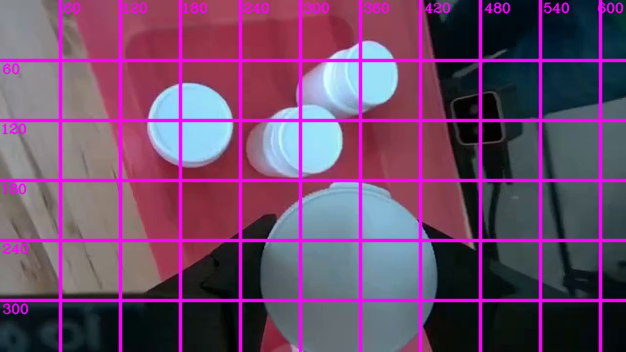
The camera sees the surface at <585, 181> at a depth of 1.845 m.
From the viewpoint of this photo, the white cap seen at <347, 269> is 0.080 m away.
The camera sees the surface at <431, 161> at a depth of 0.227 m.
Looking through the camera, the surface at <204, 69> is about 0.210 m away.
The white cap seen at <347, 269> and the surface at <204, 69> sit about 0.181 m from each other.
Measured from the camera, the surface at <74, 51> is 0.181 m away.
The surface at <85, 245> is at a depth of 0.185 m.
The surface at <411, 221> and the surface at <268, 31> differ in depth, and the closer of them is the surface at <411, 221>.
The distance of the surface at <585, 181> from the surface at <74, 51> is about 2.404 m.
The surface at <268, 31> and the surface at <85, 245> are 0.182 m apart.
